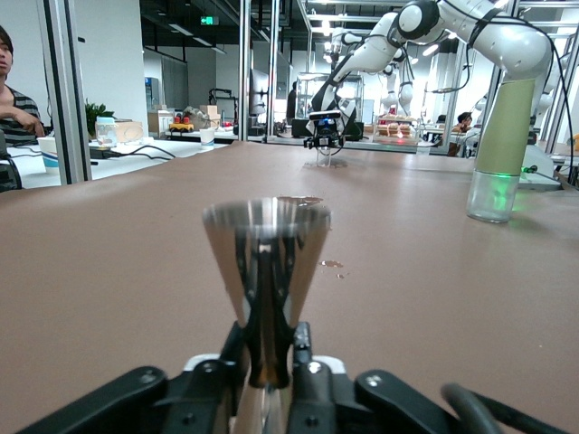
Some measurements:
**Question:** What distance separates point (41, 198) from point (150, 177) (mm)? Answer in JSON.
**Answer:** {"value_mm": 259}

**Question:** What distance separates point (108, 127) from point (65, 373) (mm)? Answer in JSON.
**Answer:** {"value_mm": 1427}

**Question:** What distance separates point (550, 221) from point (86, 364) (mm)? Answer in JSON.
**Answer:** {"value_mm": 729}

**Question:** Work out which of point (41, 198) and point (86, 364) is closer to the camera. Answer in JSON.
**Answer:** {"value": "point (86, 364)"}

